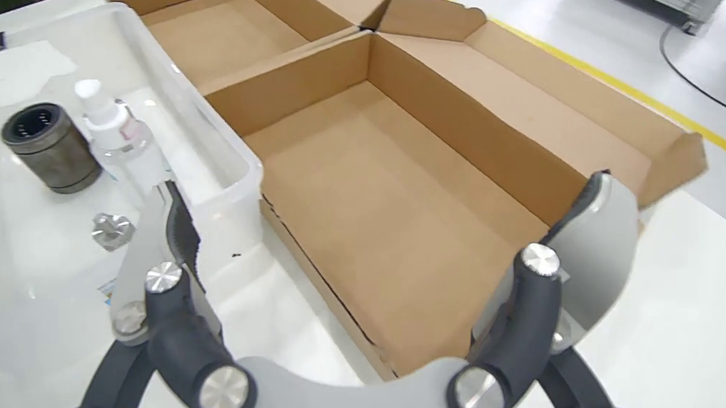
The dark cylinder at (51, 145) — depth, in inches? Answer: roughly 10.8 inches
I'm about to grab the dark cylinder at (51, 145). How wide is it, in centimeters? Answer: roughly 5.1 centimeters
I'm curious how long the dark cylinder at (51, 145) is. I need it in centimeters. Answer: roughly 8.5 centimeters
